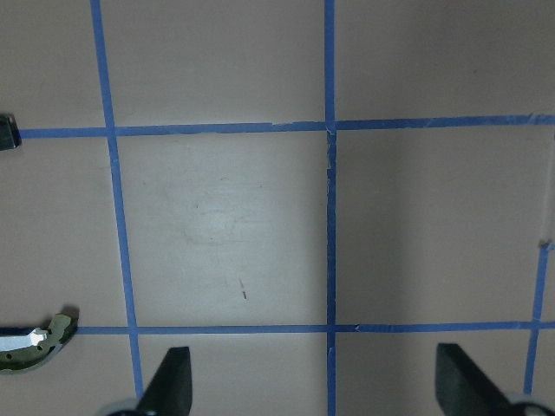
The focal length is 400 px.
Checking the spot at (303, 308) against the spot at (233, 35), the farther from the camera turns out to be the spot at (303, 308).
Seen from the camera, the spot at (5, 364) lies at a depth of 467 millimeters.
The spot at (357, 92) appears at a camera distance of 422 millimeters.
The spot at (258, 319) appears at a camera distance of 483 millimeters.
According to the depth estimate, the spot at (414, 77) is 417 millimeters from the camera.
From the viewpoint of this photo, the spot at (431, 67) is 414 millimeters away.
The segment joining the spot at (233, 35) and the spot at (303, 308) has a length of 312 millimeters.
